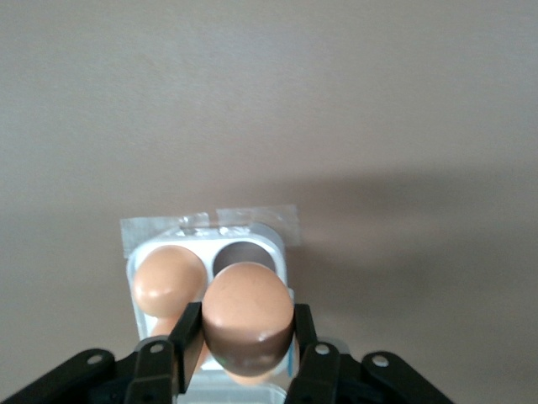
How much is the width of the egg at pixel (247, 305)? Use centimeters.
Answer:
Something like 3.9 cm.
